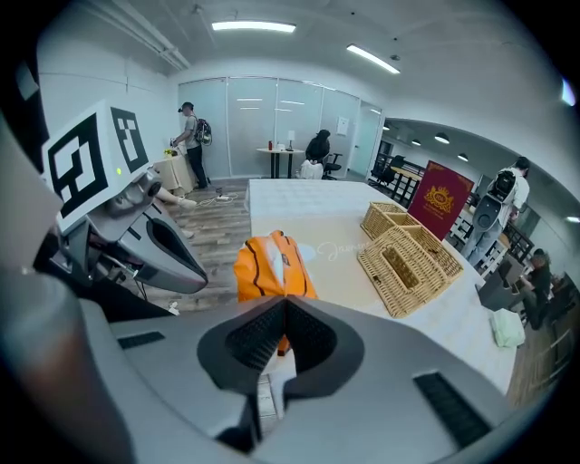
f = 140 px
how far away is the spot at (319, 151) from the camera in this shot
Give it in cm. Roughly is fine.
240
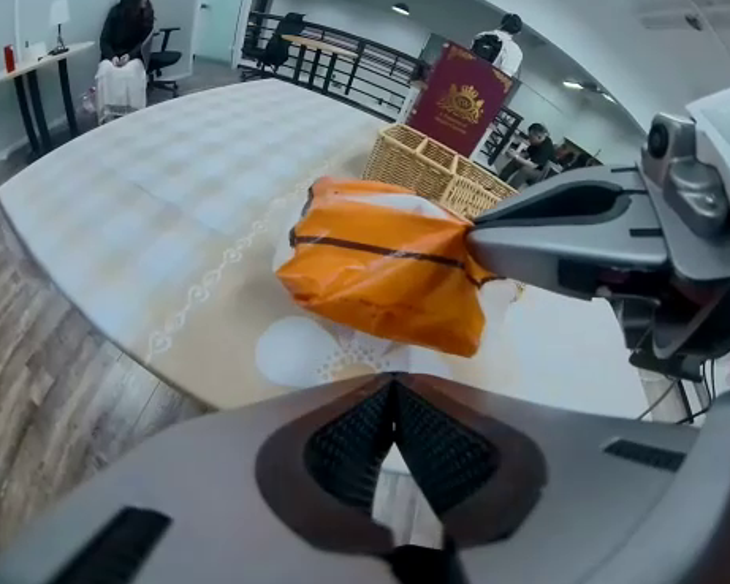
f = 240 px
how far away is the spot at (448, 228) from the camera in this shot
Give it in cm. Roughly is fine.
13
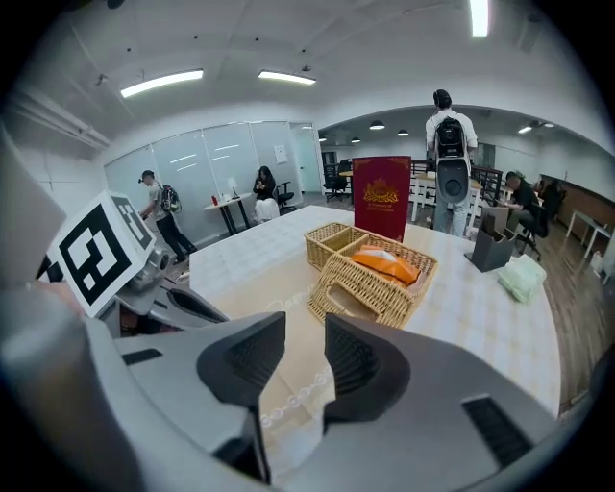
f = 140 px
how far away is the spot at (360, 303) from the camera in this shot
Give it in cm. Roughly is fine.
24
